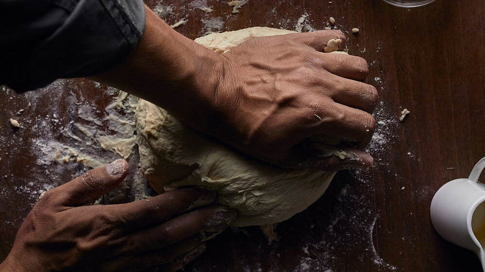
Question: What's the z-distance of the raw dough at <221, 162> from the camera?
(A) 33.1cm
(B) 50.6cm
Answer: (A) 33.1cm

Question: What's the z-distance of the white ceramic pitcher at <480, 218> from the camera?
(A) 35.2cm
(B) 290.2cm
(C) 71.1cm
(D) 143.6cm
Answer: (A) 35.2cm

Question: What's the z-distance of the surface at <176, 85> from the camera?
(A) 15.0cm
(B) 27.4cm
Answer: (B) 27.4cm

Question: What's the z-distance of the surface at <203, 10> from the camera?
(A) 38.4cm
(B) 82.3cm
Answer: (A) 38.4cm

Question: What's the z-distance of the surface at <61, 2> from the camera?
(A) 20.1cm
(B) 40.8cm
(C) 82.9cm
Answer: (A) 20.1cm

